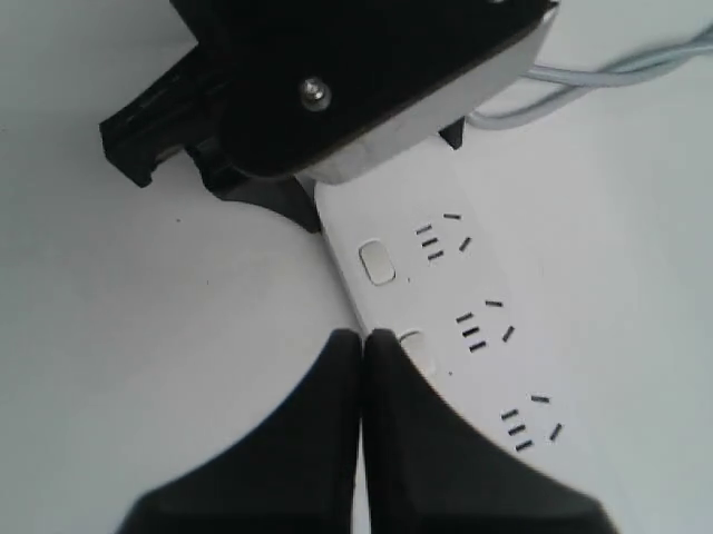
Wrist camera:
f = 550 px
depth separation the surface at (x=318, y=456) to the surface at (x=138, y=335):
18.5 centimeters
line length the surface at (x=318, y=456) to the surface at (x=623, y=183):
25.8 centimeters
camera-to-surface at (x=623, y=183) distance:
27.7 centimeters
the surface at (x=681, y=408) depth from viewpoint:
25.3 centimeters
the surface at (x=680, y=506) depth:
24.2 centimeters
